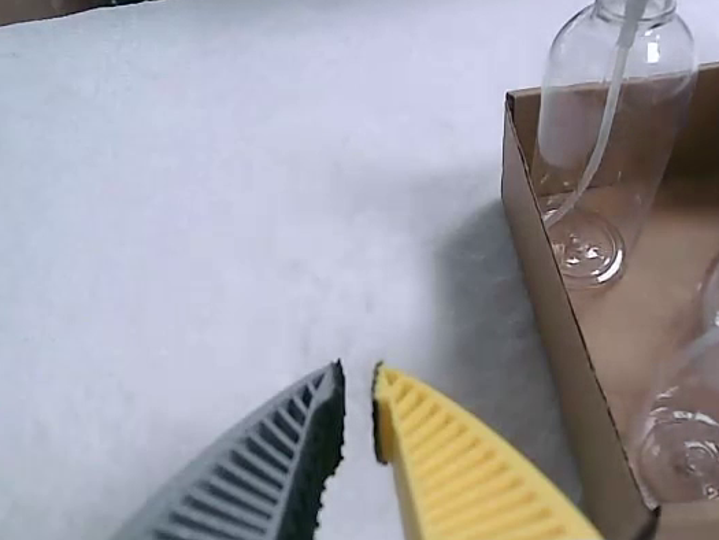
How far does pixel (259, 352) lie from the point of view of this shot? Measured from the camera, pixel (259, 352) is 229 millimeters away.
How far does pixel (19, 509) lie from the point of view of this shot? Measured from the camera, pixel (19, 509) is 209 millimeters away.
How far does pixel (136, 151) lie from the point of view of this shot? Measured from the camera, pixel (136, 151) is 312 millimeters away.
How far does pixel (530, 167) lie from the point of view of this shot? Measured from the camera, pixel (530, 167) is 221 millimeters away.
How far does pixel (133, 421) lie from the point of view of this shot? Measured from the camera, pixel (133, 421) is 222 millimeters away.
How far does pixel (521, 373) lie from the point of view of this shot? Measured from the camera, pixel (521, 373) is 207 millimeters away.
